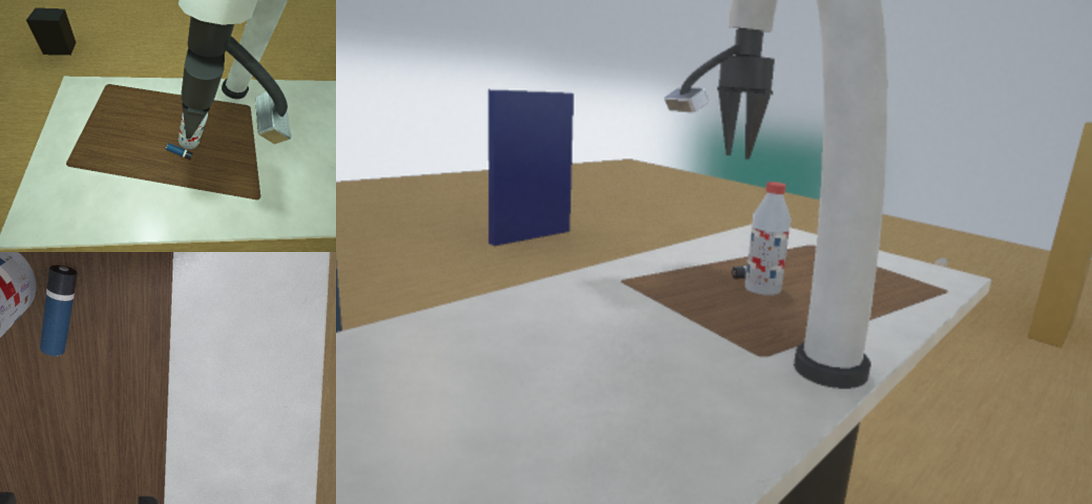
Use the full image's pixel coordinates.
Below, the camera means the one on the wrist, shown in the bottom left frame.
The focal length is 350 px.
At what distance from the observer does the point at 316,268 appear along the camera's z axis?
0.271 m

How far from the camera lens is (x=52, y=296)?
25.5 centimetres

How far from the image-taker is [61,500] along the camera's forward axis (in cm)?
40.6

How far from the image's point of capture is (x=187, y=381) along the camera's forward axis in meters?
0.322

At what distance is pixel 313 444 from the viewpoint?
36.3 centimetres

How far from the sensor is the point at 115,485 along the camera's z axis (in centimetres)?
39.2

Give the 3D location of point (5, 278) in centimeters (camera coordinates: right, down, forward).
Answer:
(-10.8, -6.7, 22.3)

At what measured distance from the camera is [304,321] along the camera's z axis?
293 millimetres

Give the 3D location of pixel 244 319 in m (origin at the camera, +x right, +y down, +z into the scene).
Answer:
(0.062, -0.048, 0.291)

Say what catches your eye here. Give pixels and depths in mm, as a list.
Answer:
- battery (57,309): 260 mm

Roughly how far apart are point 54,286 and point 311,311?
0.660 ft

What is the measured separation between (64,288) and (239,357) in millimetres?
157

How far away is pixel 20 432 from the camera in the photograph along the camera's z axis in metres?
0.351
